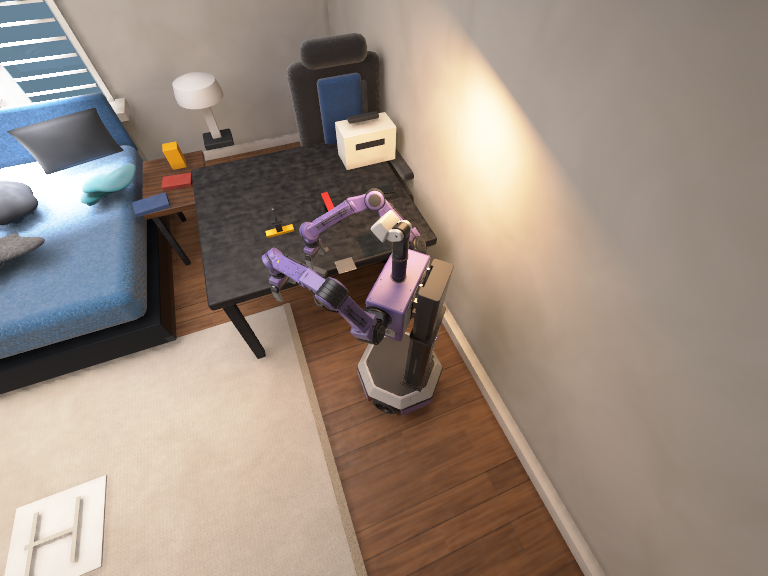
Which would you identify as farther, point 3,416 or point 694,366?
point 3,416

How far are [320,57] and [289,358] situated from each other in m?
1.938

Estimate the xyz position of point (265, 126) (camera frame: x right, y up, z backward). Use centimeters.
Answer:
(-126.4, 172.3, -372.0)

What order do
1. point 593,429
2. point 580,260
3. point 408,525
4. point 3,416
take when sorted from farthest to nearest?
point 3,416 → point 408,525 → point 593,429 → point 580,260

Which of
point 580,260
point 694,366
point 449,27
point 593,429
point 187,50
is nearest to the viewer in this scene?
point 694,366

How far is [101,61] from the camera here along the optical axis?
2839mm

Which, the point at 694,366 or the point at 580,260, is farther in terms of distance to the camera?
the point at 580,260

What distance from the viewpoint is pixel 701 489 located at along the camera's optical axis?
1.073 metres

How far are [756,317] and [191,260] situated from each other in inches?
129.24

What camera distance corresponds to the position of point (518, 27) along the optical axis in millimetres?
1202

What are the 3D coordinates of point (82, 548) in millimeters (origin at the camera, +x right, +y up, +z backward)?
(-1548, -1337, -1791)

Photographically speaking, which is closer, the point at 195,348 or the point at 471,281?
the point at 471,281

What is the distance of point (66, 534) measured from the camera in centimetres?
182.4

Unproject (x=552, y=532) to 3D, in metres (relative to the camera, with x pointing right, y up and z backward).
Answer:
(0.902, -1.308, -1.866)

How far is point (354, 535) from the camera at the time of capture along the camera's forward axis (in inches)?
72.36

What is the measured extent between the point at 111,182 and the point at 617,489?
3391 millimetres

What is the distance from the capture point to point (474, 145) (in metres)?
1.651

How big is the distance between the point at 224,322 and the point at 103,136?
5.549ft

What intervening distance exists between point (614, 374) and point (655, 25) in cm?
104.9

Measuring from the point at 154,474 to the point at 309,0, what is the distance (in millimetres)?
3778

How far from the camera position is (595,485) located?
1.559 meters

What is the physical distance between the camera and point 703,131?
31.40 inches

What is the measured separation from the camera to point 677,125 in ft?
2.764
